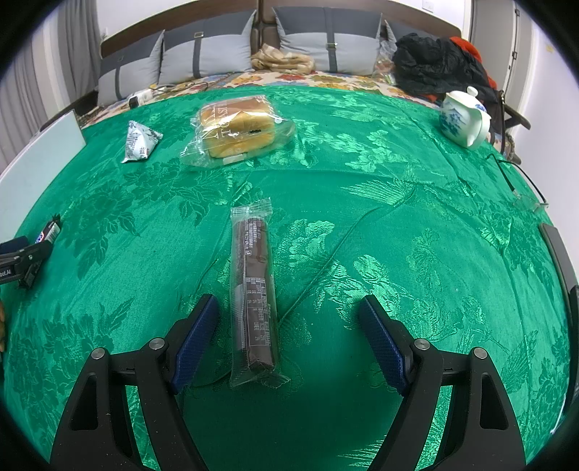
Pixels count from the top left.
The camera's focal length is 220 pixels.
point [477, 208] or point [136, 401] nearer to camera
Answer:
point [136, 401]
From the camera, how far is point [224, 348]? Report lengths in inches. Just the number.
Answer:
4.0
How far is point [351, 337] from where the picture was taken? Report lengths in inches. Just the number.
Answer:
4.2
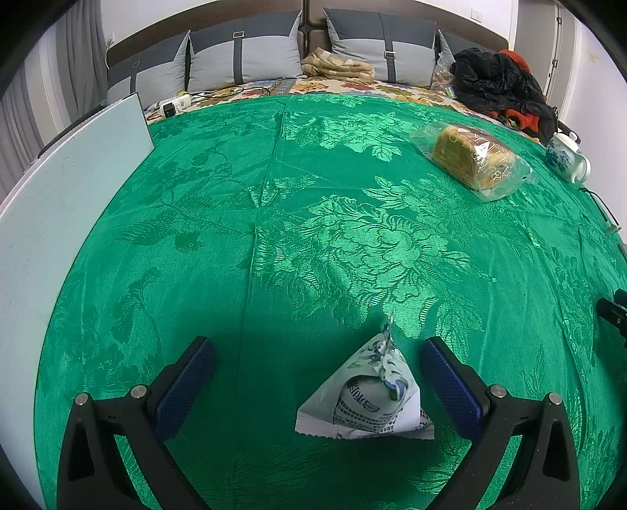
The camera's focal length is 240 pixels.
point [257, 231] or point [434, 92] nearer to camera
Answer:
point [257, 231]
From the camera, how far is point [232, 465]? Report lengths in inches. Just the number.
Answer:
3.0
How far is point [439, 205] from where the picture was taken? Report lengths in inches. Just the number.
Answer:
6.9
